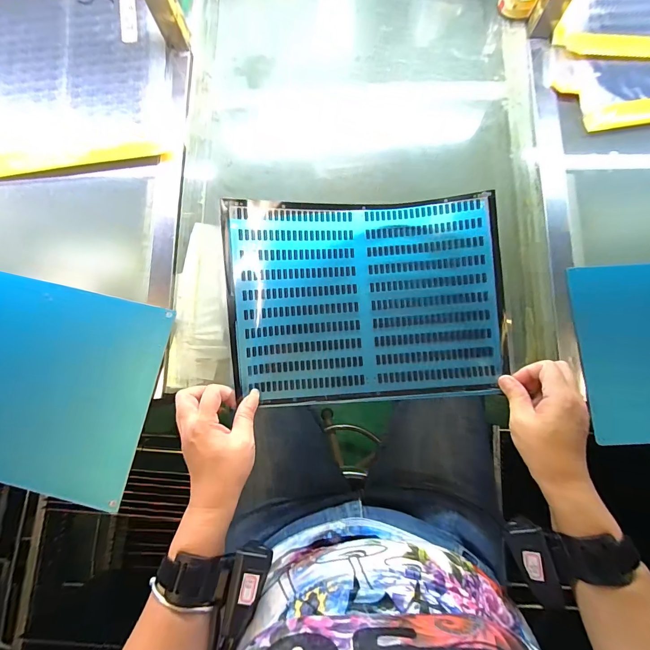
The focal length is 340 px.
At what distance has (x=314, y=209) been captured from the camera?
15.93 inches

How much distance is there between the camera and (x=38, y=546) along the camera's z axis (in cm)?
65.2

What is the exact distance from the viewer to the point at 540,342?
0.409 metres

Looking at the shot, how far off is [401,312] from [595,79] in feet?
1.332

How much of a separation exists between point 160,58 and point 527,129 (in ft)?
1.693

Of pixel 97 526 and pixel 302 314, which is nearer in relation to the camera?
pixel 302 314

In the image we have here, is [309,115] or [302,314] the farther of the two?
[309,115]

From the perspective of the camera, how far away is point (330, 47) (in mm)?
493

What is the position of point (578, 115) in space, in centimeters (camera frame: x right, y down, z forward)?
(33.2, -27.4, 44.3)

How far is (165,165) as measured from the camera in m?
0.462

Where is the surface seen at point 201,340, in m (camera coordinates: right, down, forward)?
(-0.155, 0.020, 0.427)

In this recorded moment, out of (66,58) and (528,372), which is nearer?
(528,372)

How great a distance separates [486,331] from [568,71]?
0.370 m

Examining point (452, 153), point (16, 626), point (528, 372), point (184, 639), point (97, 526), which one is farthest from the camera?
point (97, 526)

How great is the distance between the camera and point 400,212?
421 mm

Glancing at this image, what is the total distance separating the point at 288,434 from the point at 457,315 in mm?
304

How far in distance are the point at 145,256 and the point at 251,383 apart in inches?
8.62

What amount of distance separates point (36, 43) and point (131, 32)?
14.1 cm

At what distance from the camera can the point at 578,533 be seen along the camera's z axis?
31.1cm

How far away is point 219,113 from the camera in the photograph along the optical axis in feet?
1.552

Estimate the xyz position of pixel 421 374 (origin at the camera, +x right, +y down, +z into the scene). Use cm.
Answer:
(11.6, 6.0, 40.8)

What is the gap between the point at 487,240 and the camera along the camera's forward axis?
0.400 meters

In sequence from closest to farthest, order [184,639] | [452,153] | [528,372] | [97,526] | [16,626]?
[184,639] < [528,372] < [452,153] < [16,626] < [97,526]
